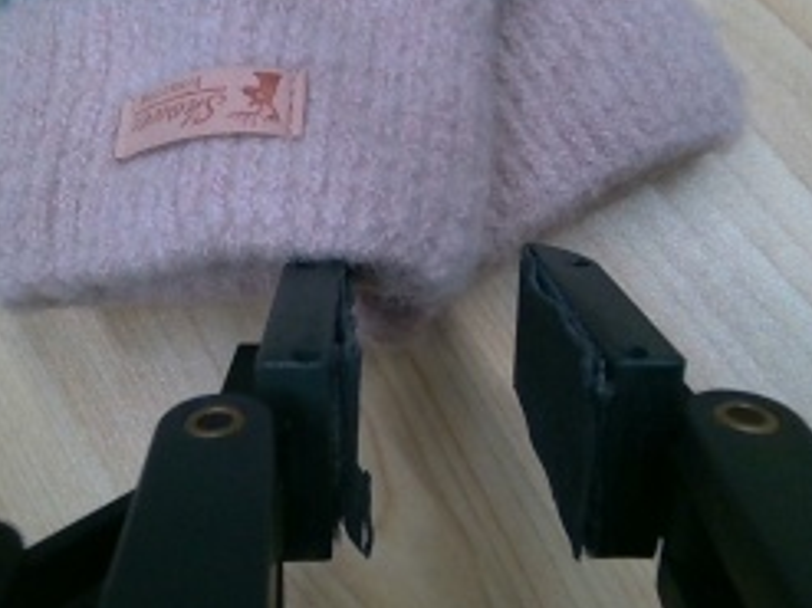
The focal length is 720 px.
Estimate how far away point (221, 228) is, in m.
0.103
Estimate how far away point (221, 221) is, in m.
0.103
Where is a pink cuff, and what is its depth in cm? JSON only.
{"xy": [238, 156], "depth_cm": 10.4}
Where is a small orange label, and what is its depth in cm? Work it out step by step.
Pixel: (212, 113)
Edges: (121, 121), (304, 96)
Span in pixels = √((304 - 121)² + (121 - 96)²) = 185 px
Physical span ≈ 2.9 cm
Distance = focal length · physical span / span in pixels = 720 · 2.9 / 185 = 11.3 cm
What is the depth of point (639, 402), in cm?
7.1
